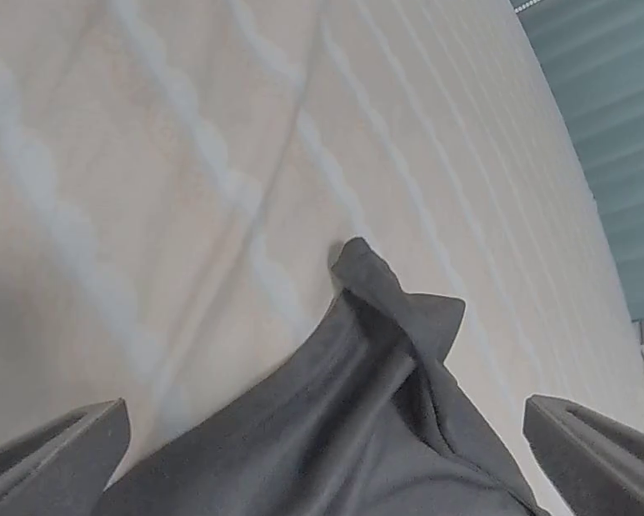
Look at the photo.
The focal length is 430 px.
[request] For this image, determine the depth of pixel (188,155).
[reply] 18.1 centimetres
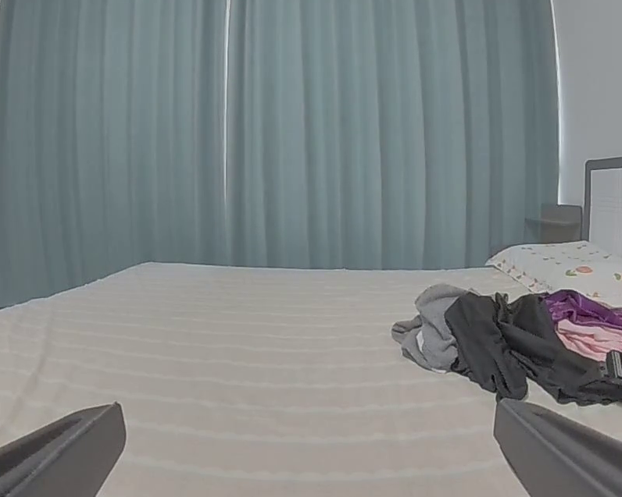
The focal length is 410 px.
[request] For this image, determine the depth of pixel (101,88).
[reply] 198.2 centimetres
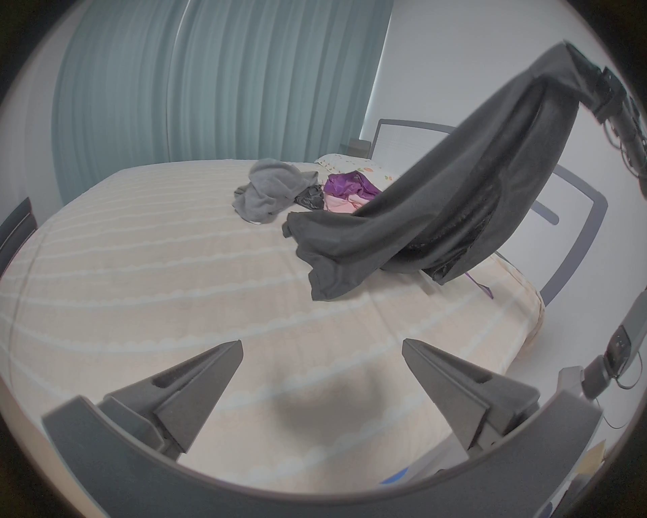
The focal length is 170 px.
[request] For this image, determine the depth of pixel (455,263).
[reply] 22.5 centimetres
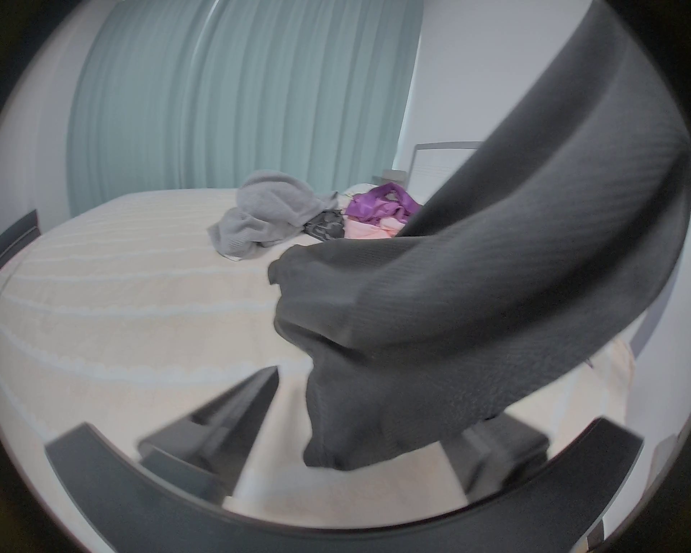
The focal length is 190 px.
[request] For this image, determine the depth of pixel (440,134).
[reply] 88.8 centimetres
